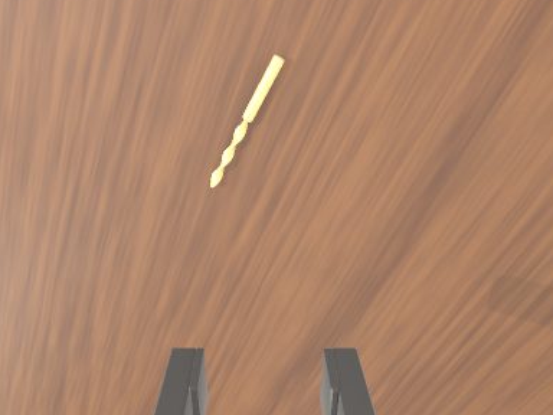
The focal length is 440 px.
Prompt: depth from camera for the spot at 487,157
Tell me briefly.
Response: 19.4 centimeters, roughly.

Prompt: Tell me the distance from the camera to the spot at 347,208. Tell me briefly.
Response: It's roughly 21.1 centimeters from the lens.

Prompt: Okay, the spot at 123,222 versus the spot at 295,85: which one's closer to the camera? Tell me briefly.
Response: The spot at 295,85 is closer to the camera.

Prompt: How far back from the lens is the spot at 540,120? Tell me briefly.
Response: The depth is 18.6 centimeters.

